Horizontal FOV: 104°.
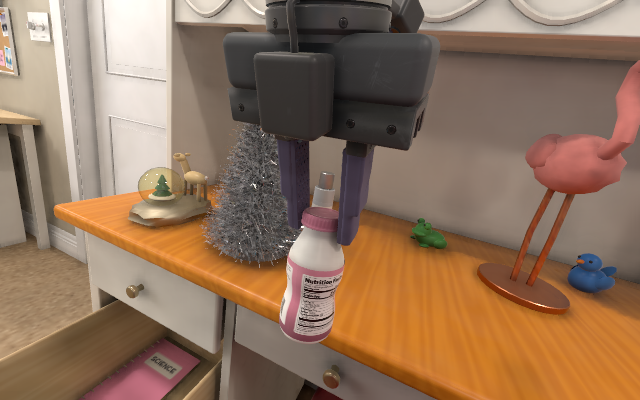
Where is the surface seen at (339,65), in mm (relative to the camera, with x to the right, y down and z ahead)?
(9, -62, 116)

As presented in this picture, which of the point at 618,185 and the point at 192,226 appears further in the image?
the point at 618,185

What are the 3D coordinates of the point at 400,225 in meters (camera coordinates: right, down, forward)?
(0.211, 0.067, 0.663)

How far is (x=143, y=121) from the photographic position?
1183 millimetres

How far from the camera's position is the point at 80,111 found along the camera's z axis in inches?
49.29

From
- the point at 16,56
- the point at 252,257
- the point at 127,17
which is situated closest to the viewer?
the point at 252,257

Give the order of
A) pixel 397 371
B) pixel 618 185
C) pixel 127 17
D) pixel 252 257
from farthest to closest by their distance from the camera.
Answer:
pixel 127 17 > pixel 618 185 > pixel 252 257 > pixel 397 371

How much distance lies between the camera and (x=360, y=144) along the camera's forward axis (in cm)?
14.0

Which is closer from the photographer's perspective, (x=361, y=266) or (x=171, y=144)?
(x=361, y=266)

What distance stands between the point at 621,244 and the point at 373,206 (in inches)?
21.19

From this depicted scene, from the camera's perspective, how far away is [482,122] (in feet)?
1.961

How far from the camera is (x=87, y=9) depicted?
117.5cm

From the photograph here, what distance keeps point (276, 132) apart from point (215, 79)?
0.637 metres

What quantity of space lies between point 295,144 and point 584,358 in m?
0.426

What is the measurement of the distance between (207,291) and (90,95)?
4.895 feet

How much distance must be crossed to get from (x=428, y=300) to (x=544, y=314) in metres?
0.183

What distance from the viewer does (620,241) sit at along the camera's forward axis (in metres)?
0.547

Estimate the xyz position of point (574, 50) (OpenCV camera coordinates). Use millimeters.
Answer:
(489, -287, 485)

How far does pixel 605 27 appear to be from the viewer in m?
0.291

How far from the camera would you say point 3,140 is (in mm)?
1374

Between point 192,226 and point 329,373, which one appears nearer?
point 329,373

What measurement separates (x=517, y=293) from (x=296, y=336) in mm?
390

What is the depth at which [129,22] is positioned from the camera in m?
1.090
